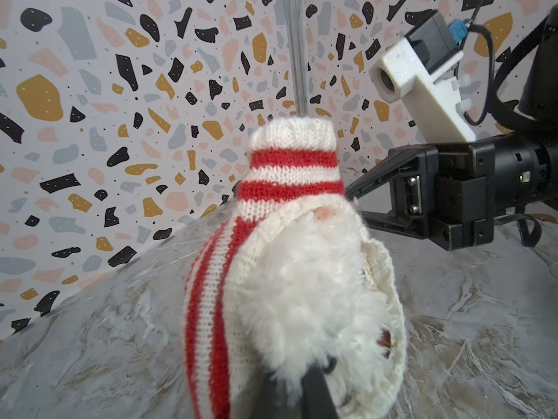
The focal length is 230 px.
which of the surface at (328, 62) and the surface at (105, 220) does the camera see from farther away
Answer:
surface at (328, 62)
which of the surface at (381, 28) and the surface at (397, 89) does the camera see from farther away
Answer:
surface at (381, 28)
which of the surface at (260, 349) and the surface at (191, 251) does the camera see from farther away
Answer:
surface at (191, 251)
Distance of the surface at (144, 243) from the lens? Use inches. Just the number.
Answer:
24.2
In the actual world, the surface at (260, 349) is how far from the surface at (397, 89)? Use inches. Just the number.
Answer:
7.0
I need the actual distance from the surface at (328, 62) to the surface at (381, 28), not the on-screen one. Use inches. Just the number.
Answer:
6.6
